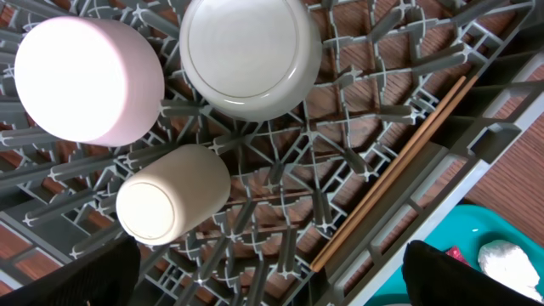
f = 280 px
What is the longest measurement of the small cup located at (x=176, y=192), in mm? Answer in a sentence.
I'd say 104mm.

